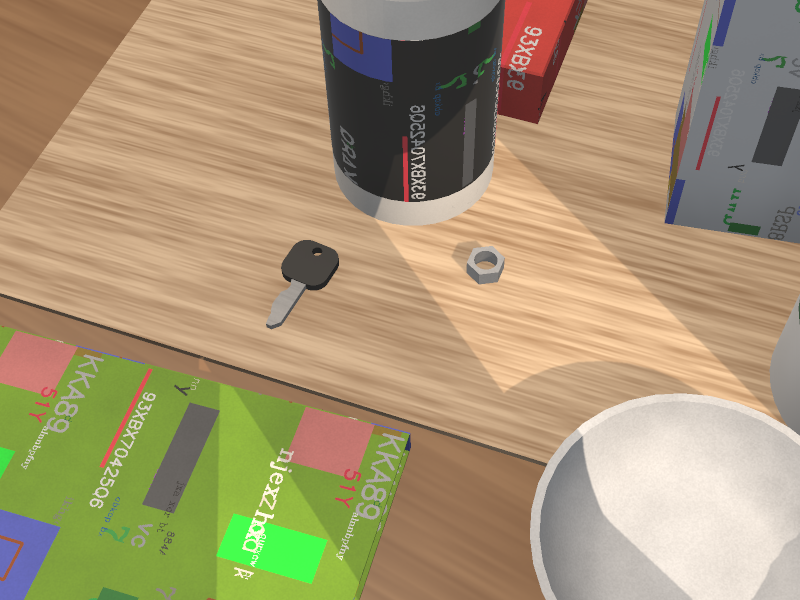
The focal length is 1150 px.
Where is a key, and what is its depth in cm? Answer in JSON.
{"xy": [302, 276], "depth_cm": 44.2}
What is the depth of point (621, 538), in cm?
37.7
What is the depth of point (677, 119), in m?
0.476
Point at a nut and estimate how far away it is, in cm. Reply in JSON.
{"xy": [489, 257], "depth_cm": 44.6}
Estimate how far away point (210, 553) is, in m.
0.372
